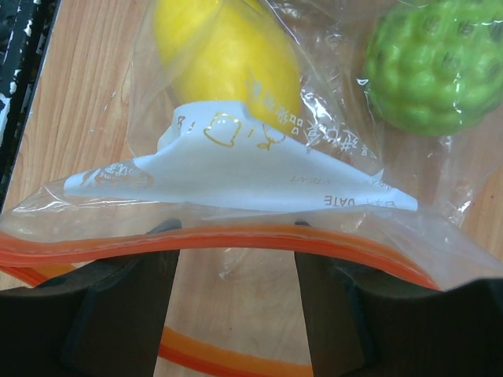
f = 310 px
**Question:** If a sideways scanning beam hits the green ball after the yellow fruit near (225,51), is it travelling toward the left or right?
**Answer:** right

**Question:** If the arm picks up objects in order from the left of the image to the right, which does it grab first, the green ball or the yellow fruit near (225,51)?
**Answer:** the yellow fruit

